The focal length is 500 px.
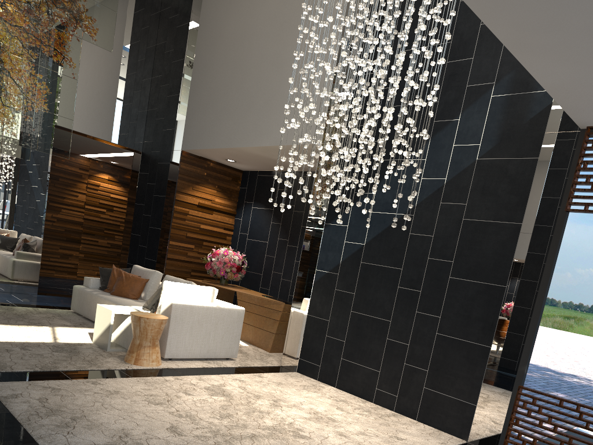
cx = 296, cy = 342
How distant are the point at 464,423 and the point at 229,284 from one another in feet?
17.4

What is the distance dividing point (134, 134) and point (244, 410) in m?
6.84

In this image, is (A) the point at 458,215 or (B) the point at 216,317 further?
(B) the point at 216,317

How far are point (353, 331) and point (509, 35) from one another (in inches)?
130

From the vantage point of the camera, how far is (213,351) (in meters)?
5.99

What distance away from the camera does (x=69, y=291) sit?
9.61 m

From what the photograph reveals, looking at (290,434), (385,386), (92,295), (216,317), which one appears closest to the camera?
(290,434)

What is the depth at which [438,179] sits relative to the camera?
495 centimetres

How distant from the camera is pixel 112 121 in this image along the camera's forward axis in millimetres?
8694

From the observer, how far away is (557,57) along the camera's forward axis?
295 centimetres

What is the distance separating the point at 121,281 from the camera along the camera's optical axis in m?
7.02

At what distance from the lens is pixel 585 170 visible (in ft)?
13.0

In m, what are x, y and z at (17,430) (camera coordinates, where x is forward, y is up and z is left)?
(3.13, -0.55, 1.75)

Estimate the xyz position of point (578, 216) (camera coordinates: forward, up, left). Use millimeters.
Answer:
(4055, 1019, -2288)

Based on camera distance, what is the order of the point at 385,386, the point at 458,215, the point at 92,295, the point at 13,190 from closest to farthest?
the point at 458,215, the point at 385,386, the point at 92,295, the point at 13,190

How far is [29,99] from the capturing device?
6981mm

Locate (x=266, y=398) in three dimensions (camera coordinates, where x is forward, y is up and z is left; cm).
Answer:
(485, -54, 30)

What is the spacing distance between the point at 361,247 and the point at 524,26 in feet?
9.89

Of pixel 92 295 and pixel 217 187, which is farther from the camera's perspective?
pixel 217 187

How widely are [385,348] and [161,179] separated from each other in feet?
18.0

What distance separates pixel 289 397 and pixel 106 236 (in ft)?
29.1

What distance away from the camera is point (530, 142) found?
4.33 meters

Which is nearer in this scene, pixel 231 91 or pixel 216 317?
pixel 216 317
